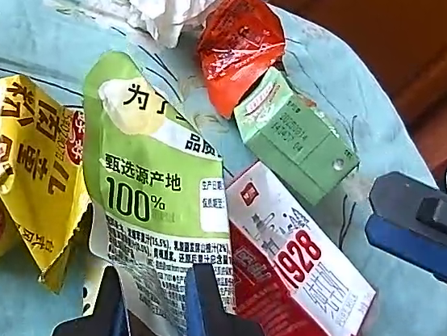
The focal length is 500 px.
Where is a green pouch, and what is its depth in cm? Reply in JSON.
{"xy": [157, 188], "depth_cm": 12.2}
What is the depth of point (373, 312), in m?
0.244
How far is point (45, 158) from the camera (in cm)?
14.0
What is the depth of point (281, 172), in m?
0.247
